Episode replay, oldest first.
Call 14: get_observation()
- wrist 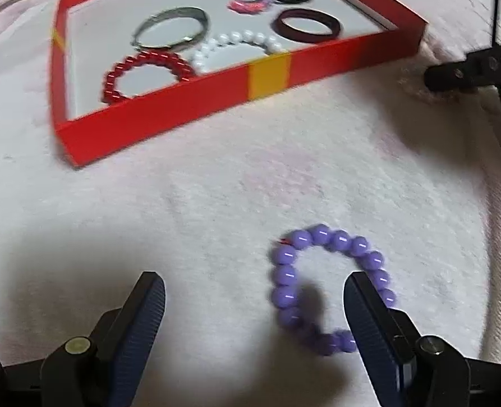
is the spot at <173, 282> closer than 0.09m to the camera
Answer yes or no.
no
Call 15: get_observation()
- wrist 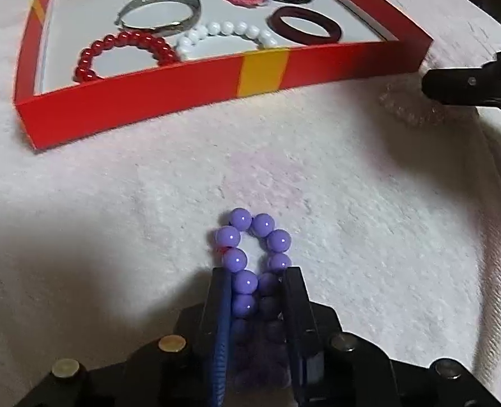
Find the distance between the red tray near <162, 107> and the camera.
The depth is 0.168m.
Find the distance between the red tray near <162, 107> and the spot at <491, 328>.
Straight line: 0.198m.
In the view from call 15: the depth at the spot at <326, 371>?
It's about 0.073m away.
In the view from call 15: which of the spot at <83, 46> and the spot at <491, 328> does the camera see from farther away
The farther one is the spot at <83, 46>.
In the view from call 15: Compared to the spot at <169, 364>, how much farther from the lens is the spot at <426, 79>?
The spot at <426, 79> is farther by 0.113m.
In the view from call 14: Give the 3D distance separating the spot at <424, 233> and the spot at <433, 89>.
Around 0.113m.
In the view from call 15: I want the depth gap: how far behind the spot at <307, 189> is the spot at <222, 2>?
It's 0.085m farther away.
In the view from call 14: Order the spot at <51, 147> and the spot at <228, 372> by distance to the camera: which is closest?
The spot at <228, 372>, it seems.
